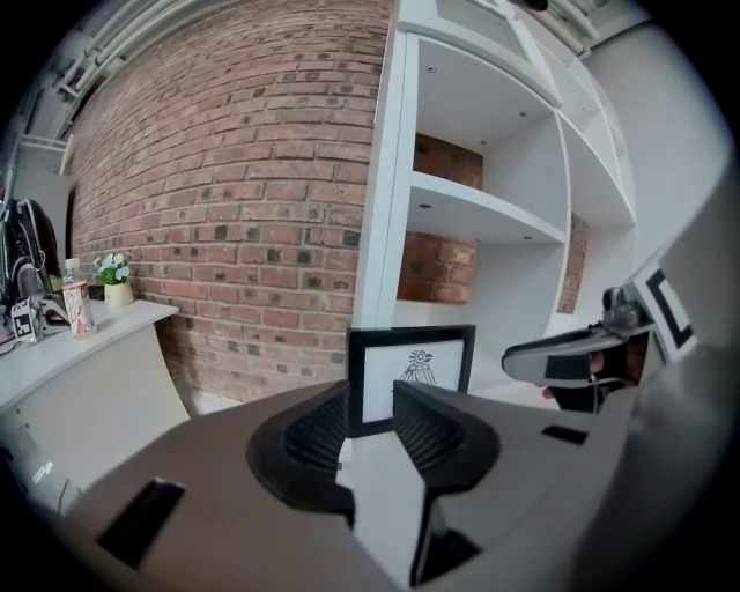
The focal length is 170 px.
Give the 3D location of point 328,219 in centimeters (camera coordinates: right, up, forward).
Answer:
(-10.3, 19.4, 42.4)

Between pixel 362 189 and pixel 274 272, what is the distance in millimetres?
322

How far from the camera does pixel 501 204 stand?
0.150 metres

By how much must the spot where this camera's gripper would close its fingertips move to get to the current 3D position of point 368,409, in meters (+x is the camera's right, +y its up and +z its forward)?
(-0.009, -0.060, 0.042)

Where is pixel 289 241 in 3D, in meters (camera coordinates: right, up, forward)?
(-0.208, 0.139, 0.424)

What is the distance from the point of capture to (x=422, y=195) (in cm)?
16.0

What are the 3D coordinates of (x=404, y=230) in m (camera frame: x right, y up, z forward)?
(0.031, 0.057, 0.149)

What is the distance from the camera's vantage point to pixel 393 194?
141mm

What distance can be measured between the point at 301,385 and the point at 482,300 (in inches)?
23.41

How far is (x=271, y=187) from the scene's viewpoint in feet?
1.260

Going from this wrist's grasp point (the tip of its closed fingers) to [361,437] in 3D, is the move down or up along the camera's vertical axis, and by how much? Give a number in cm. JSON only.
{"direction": "down", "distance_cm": 9.3}

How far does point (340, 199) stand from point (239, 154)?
33.6 cm

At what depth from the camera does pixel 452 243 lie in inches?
18.64

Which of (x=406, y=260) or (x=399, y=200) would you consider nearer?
(x=399, y=200)

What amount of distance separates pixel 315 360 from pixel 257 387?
26.2cm

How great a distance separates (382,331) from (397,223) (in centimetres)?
9.7

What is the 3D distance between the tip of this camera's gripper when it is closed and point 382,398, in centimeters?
6.8

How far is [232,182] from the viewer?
1.190ft

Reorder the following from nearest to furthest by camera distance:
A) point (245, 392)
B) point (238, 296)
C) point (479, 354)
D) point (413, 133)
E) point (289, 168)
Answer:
point (413, 133) → point (479, 354) → point (289, 168) → point (238, 296) → point (245, 392)

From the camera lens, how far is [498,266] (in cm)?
31.1

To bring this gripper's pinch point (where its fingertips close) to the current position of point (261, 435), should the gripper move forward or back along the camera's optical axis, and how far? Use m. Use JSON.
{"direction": "back", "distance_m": 0.069}

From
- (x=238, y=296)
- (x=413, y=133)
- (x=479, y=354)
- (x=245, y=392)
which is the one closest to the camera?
(x=413, y=133)

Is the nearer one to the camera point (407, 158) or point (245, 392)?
point (407, 158)

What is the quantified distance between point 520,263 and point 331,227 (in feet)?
1.401

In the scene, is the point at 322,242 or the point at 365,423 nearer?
the point at 365,423

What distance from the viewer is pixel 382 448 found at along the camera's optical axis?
5.41 inches

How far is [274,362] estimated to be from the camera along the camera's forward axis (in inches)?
19.57
